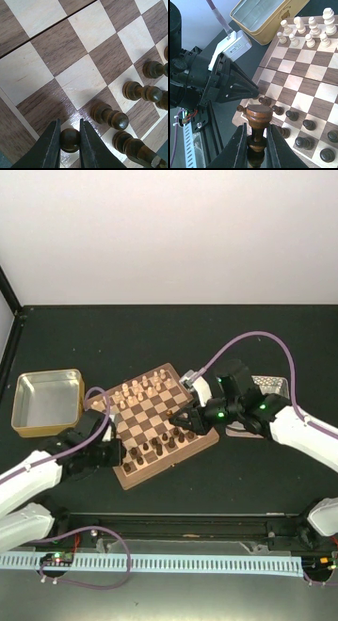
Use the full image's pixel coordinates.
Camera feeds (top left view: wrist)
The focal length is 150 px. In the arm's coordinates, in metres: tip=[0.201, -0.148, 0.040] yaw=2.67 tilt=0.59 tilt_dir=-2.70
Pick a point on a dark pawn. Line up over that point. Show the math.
Dark pawn: at (70, 140)
Where the gripper would land: (70, 128)
Error right in the image ≈ -0.003 m
Error up in the image ≈ -0.005 m
Image right, in the arm's axes = (cos(yaw), sin(yaw)) = (cos(2.67), sin(2.67)) = (-0.891, 0.454)
Image up, in the arm's axes = (-sin(yaw), cos(yaw)) = (-0.454, -0.891)
Move = error right * image right + error up * image up = -0.003 * (-0.891, 0.454) + (-0.005) * (-0.454, -0.891) = (0.005, 0.003) m
New position = tip + move = (0.201, -0.148) + (0.005, 0.003) = (0.206, -0.145) m
Length of the move = sqrt(0.005^2 + 0.003^2) = 0.006 m
Lined up before the move (within 0.02 m)? 0.006 < 0.02, so yes
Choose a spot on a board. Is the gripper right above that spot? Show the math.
Board: at (41, 16)
Where the gripper would land: (70, 128)
Error right in the image ≈ -0.018 m
Error up in the image ≈ 0.073 m
Image right, in the arm's axes = (cos(yaw), sin(yaw)) = (cos(2.67), sin(2.67)) = (-0.891, 0.454)
Image up, in the arm's axes = (-sin(yaw), cos(yaw)) = (-0.454, -0.891)
Move = error right * image right + error up * image up = -0.018 * (-0.891, 0.454) + 0.073 * (-0.454, -0.891) = (-0.017, -0.073) m
New position = tip + move = (0.201, -0.148) + (-0.017, -0.073) = (0.184, -0.221) m
Length of the move = sqrt((-0.017)^2 + (-0.073)^2) = 0.075 m
Lined up (within 0.02 m)? 0.075 >= 0.02, so no
